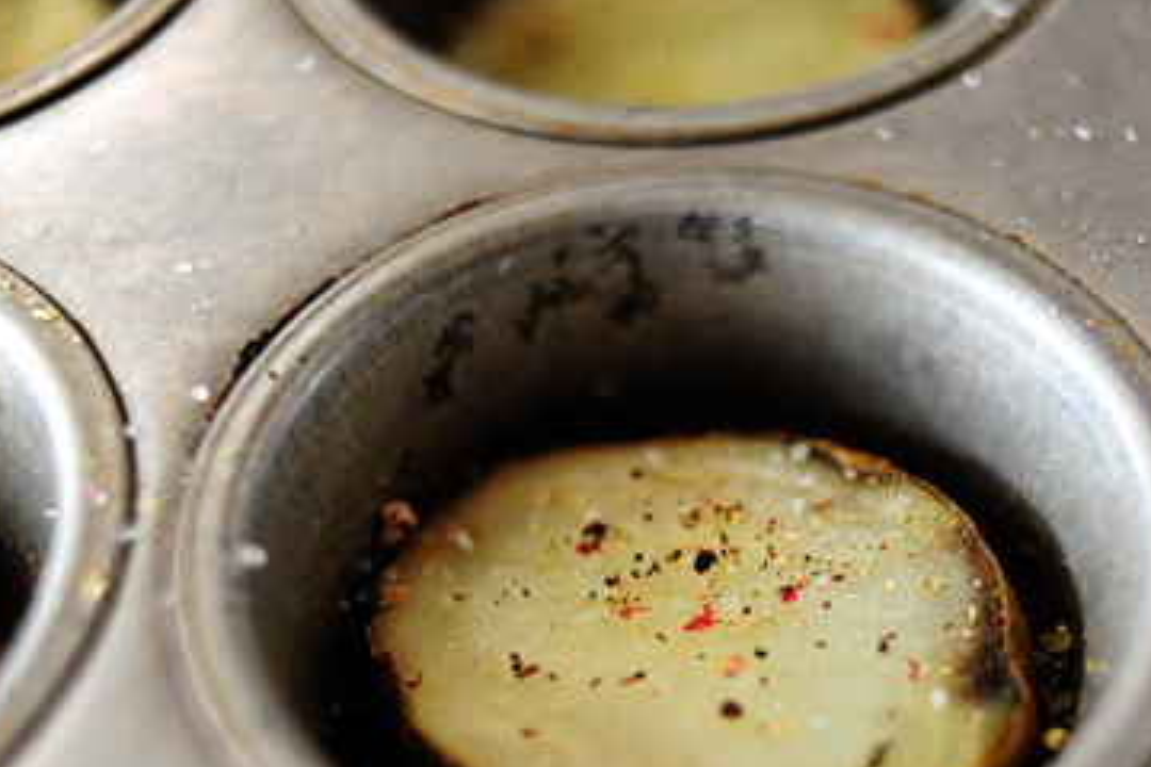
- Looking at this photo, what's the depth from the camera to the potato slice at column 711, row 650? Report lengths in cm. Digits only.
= 12.1
